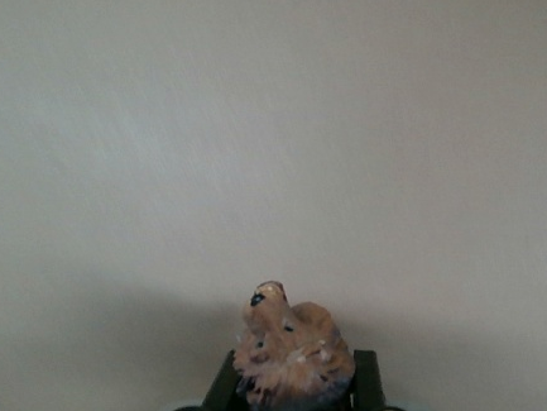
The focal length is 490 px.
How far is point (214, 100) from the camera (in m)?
0.210
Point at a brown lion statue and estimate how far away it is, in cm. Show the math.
Location: (286, 357)
Edges: (236, 386), (349, 386)
Span in pixels = 349 − 236 = 113 px
Actual span ≈ 3.0 cm
Depth = focal length × actual span ÷ span in pixels = 490 × 3.0 ÷ 113 = 13.0 cm
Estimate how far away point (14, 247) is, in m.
0.193
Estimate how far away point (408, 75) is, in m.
0.222
